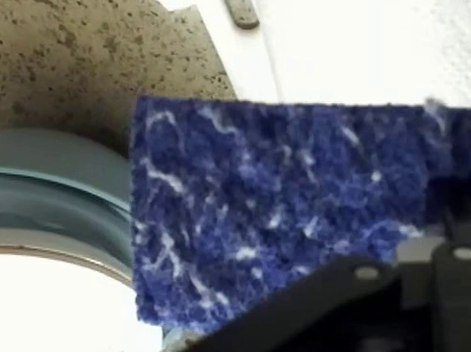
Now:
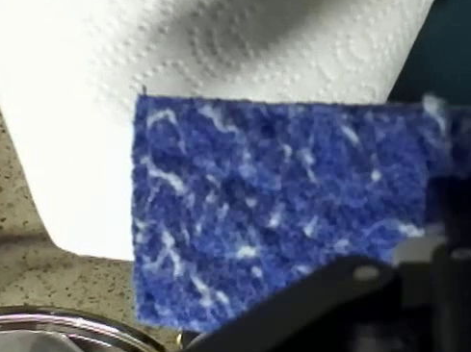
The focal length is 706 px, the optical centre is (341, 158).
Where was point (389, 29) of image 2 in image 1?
out of view
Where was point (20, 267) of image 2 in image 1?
hidden
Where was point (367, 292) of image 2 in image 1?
on the gripper
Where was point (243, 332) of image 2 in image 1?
on the gripper
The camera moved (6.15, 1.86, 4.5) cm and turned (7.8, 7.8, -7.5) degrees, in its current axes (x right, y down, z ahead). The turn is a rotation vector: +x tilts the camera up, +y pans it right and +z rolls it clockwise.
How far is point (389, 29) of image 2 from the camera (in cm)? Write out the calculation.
In image 1: out of view, so can't triangulate
Estimated depth ≈ 26.1 cm
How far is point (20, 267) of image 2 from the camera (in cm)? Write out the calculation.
In image 1: hidden, so can't triangulate
Estimated depth ≈ 48.2 cm
